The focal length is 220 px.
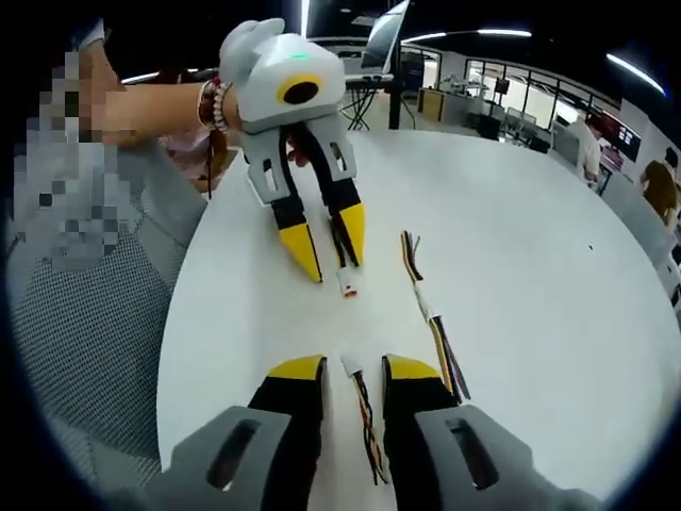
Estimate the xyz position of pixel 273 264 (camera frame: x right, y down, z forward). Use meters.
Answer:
(-0.069, 0.005, 0.200)

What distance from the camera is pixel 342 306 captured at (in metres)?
0.171

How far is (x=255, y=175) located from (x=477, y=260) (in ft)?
0.708

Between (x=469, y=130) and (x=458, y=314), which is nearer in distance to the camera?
(x=458, y=314)

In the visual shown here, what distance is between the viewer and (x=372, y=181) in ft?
1.009

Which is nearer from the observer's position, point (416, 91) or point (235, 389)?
point (235, 389)

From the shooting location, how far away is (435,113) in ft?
12.871

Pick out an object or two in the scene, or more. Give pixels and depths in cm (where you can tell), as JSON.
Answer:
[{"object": "small white plug", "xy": [350, 366], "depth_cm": 13.8}, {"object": "striped cable", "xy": [430, 315]}]

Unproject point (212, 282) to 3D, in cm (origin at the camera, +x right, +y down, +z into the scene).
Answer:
(-12.9, 2.2, 18.4)

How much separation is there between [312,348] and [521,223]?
313 mm

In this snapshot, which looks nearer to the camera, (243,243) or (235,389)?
(235,389)

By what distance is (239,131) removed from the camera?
14.8cm

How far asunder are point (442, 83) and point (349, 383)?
606.9cm

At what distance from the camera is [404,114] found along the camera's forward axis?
12.812ft

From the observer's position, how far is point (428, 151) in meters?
0.413

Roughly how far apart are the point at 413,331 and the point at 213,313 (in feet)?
0.533

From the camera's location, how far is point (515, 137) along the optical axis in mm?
3450

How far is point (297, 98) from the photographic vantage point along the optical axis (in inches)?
4.54
